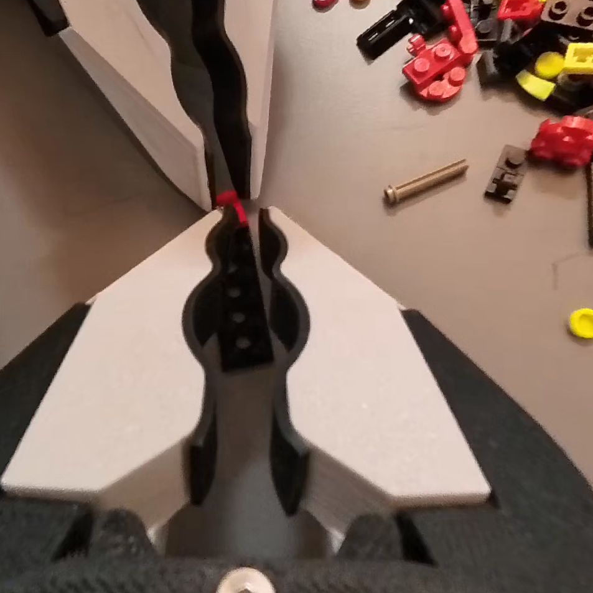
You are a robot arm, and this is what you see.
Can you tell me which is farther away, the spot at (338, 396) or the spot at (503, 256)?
spot at (503, 256)
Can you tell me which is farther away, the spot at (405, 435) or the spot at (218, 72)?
spot at (218, 72)
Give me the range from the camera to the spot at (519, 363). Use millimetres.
149
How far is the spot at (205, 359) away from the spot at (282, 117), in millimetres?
83
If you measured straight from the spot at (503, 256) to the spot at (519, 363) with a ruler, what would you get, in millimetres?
31
